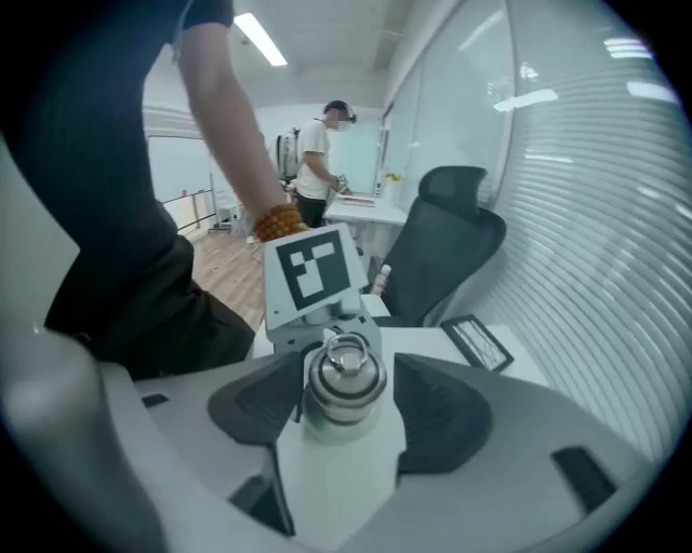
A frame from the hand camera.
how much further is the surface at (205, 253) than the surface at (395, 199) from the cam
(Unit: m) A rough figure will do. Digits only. 0.6
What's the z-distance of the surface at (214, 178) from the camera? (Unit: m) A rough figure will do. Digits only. 2.4
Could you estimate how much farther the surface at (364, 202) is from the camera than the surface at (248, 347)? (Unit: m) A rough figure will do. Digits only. 1.0
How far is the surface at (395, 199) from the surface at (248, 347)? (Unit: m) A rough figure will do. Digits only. 1.6
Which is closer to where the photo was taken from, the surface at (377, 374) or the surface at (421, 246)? surface at (377, 374)
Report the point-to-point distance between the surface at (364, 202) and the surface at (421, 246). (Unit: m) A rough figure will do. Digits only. 0.8
